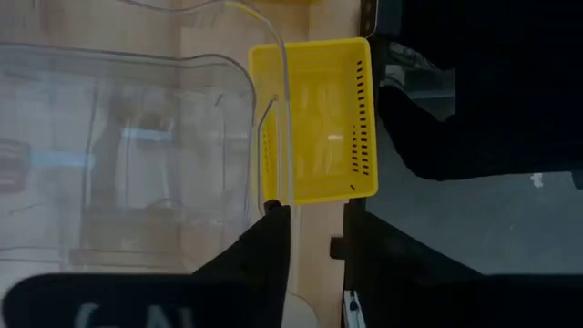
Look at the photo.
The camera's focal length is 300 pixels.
The yellow basket near 329,64 is positioned to the gripper's right.
The picture puts the yellow basket near 329,64 at a depth of 33.4 centimeters.
In the eye-in-hand camera, the up/down gap between the gripper's aim and the yellow basket near 329,64 is 5.1 centimeters up.
